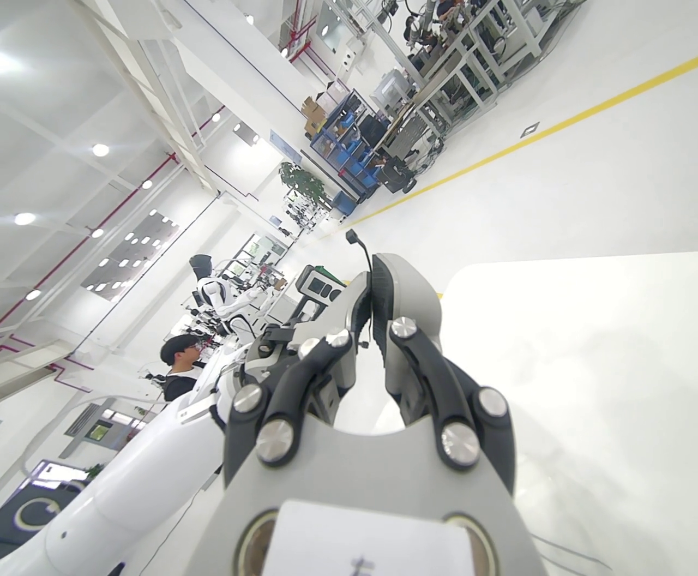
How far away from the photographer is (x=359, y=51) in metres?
4.658

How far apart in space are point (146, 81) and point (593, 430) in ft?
20.932

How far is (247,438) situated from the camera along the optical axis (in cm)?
6.3

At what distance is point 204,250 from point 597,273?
7103mm

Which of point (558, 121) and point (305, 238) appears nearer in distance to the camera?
point (558, 121)

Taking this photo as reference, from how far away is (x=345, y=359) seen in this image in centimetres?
8.7

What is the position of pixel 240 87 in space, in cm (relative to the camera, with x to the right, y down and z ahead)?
(-220.9, -309.4, 413.7)

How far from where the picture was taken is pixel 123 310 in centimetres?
538.2

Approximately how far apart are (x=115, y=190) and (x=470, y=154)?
6.982 m

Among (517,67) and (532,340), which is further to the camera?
(517,67)

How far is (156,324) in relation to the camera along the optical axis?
18.261 feet

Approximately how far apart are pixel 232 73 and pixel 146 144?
2.881 m

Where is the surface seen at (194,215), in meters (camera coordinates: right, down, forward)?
(-4.362, -1.353, 6.042)

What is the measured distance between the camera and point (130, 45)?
11.744 ft

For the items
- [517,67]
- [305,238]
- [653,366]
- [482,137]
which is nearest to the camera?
[653,366]

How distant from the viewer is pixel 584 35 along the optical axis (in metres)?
2.235

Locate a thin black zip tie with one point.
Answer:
[369, 263]

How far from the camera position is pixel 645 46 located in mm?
1539
